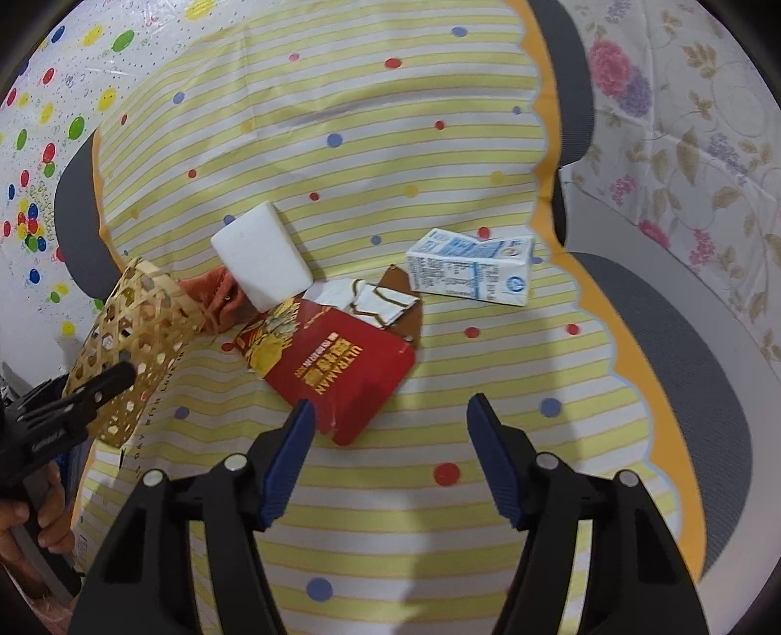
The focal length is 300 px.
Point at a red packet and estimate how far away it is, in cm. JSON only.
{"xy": [337, 371], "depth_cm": 19.7}
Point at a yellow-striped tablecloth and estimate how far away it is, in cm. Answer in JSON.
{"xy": [391, 513], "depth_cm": 14.4}
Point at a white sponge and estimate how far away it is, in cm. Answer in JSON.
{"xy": [259, 259], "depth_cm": 27.2}
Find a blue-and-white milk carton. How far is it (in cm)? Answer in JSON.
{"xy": [474, 269], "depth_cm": 23.2}
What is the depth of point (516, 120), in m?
0.22
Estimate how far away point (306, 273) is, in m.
0.30
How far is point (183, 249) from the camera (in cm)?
28.9
